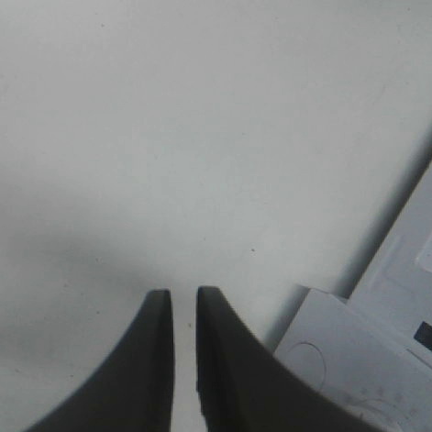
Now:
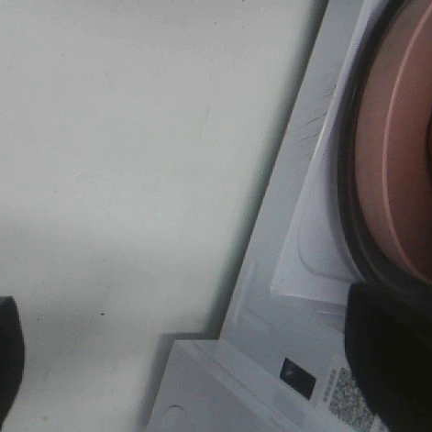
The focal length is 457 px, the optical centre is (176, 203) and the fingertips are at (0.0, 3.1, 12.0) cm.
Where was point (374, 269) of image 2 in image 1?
out of view
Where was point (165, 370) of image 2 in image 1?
[297, 313]
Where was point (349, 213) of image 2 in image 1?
out of view
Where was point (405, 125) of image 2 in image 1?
out of view
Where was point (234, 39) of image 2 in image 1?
[421, 29]
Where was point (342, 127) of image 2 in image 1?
out of view
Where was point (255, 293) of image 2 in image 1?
[398, 262]
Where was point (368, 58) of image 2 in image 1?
out of view
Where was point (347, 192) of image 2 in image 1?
out of view
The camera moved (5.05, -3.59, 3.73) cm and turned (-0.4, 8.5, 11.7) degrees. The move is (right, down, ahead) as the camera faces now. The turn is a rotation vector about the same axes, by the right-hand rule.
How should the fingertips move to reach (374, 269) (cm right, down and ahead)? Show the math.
In image 1: out of view, so can't triangulate
Depth ≈ 28.8 cm
Right of the camera ≈ 12.3 cm
Down from the camera ≈ 4.1 cm
From the fingertips = (right, down, depth) − fingertips = (12.3, 4.1, 28.8) − (0.0, 3.1, 12.0) = (12.3, 1.0, 16.8) cm
Between the fingers? no
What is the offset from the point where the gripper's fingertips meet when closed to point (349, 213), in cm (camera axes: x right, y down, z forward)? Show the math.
In image 1: out of view, so can't triangulate
Depth ≈ 27.3 cm
Right of the camera = (x − centre x) × depth / focal length = (349 − 176) × 27.3 / 457 = 10.3 cm
Down from the camera = (y − centre y) × depth / focal length = (213 − 203) × 27.3 / 457 = 0.6 cm
From the fingertips = (right, down, depth) − fingertips = (10.3, 0.6, 27.3) − (0.0, 3.1, 12.0) = (10.3, -2.5, 15.3) cm
Between the fingers? no
